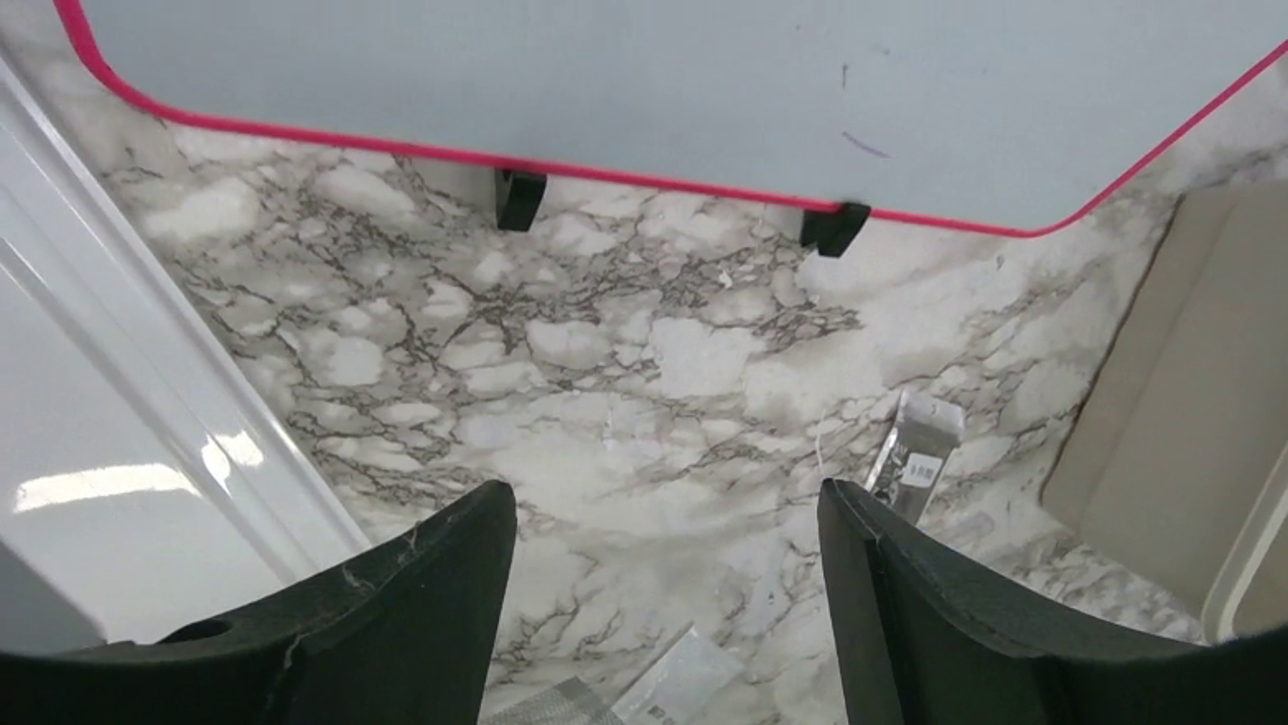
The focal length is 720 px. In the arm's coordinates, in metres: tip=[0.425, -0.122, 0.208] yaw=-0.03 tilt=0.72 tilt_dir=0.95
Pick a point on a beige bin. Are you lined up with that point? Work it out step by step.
Beige bin: at (1224, 478)
Going straight down, the gripper lands at: (493, 332)
Offset right in the picture ~ 0.373 m
Offset up in the picture ~ -0.094 m
Picture right, in the arm's axes = (cos(yaw), sin(yaw)) = (cos(-0.03), sin(-0.03)) = (1.000, -0.030)
Picture up, in the arm's axes = (-sin(yaw), cos(yaw)) = (0.030, 1.000)
Move = offset right * picture right + offset up * picture up = 0.373 * (1.000, -0.030) + (-0.094) * (0.030, 1.000) = (0.370, -0.105) m
New position = tip + move = (0.425, -0.122) + (0.370, -0.105) = (0.795, -0.227) m
Distance to move = sqrt(0.370**2 + (-0.105)**2) = 0.385 m
Lined up (within 0.02 m)? 0.385 >= 0.02, so no
